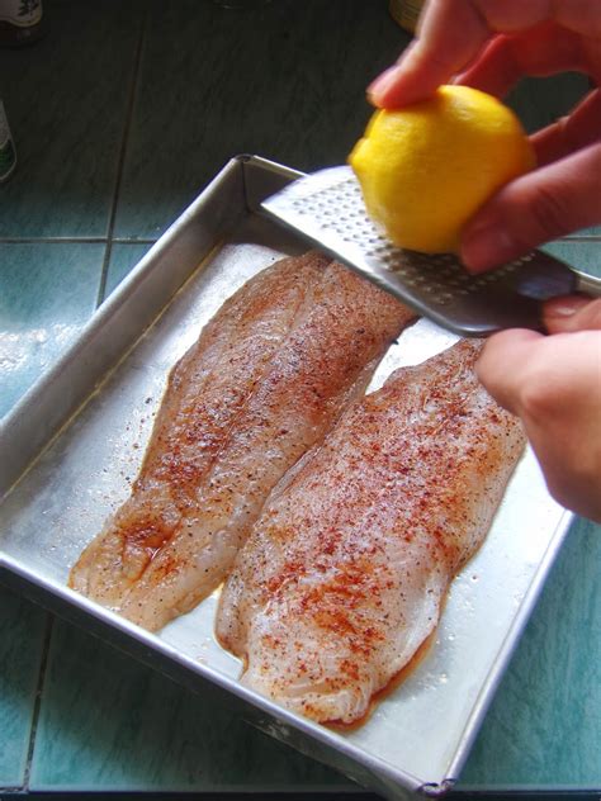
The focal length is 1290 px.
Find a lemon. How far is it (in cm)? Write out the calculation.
Location: (438, 165)
Endpoints: (369, 213), (512, 112)
Size in the image = sqrt((512 - 369)**2 + (213 - 112)**2) = 175 px
Actual size ~ 6.1 cm
Distance from the camera = focal length * actual size / size in the image = 1290 * 6.1 / 175 = 45.0 cm
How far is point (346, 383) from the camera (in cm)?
57.6
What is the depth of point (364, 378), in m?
0.582
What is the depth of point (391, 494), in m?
0.520
